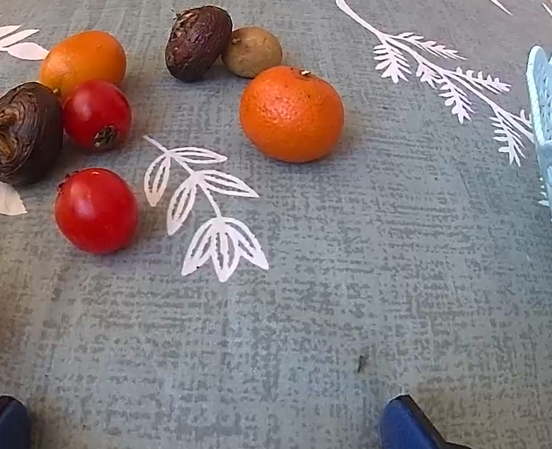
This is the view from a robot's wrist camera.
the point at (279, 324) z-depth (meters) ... 0.125
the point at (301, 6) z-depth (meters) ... 0.267
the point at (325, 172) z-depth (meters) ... 0.169
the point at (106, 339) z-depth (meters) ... 0.115
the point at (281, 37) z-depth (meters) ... 0.238
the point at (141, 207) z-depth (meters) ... 0.149
